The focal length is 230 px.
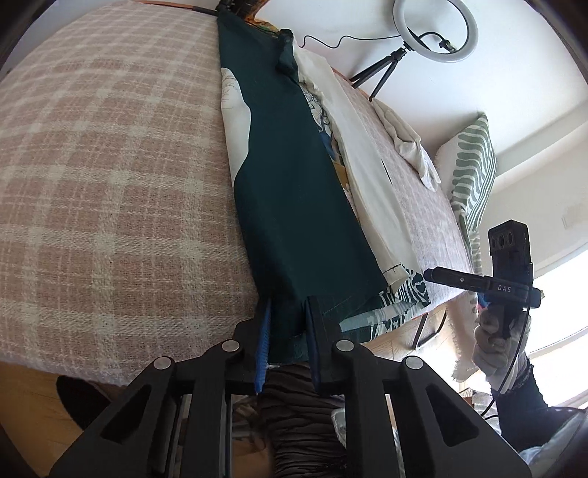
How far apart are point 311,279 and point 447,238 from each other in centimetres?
49.2

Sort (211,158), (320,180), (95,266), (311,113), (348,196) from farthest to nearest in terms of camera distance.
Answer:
(311,113) > (348,196) > (320,180) > (211,158) > (95,266)

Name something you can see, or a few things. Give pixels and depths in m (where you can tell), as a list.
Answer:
- crumpled white garment (412, 143): 0.408 m
- tripod (434, 34)
- checked pink blanket (110, 176): 0.093 m
- striped cushion (473, 170): 0.685 m

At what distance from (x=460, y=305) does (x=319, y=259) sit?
2.761ft

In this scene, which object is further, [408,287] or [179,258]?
[408,287]

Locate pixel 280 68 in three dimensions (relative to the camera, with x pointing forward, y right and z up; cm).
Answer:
(23.6, -1.2, 23.3)

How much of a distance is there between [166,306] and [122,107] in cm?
14.1

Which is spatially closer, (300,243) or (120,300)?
(120,300)

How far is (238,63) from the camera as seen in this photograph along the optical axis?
0.196 m

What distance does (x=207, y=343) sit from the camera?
0.320 ft

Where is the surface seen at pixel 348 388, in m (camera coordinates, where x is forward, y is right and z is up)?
(0.061, 0.019, -0.047)

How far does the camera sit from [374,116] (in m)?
0.447

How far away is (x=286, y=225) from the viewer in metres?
0.144

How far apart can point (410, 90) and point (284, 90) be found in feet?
2.123

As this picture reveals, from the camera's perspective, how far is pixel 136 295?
0.086m

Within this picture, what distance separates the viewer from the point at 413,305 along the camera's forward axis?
22.1cm

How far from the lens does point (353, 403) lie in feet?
0.171

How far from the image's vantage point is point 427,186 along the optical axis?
0.478 m
